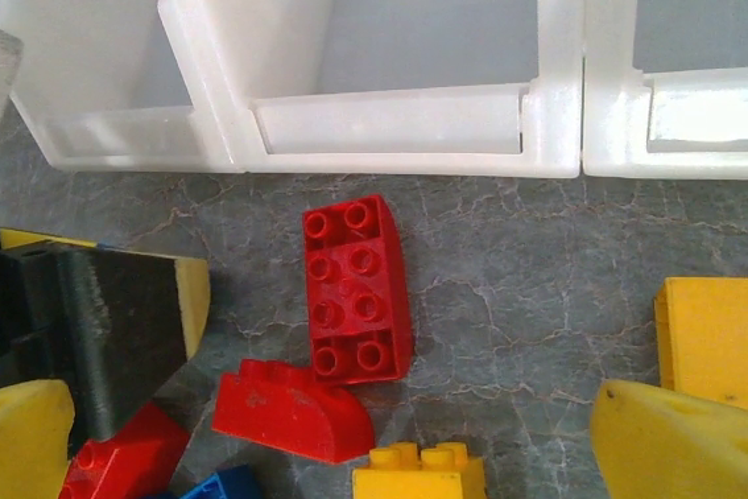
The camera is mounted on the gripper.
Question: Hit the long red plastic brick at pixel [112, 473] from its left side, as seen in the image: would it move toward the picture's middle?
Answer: yes

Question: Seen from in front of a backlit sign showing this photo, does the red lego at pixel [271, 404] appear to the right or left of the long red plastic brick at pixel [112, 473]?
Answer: right

